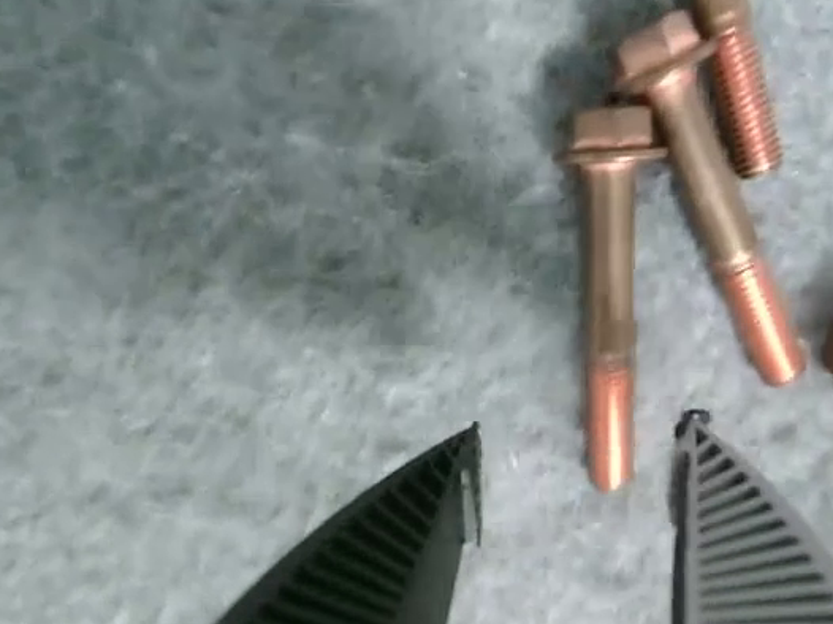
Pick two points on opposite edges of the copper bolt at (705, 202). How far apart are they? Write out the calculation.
True size ≈ 6.9 cm
Edges: (654, 24), (753, 365)
Apparent size = sqrt((753 - 654)^2 + (365 - 24)^2) = 355 px
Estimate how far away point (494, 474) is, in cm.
14.7
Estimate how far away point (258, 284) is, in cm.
13.6
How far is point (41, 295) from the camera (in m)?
0.133
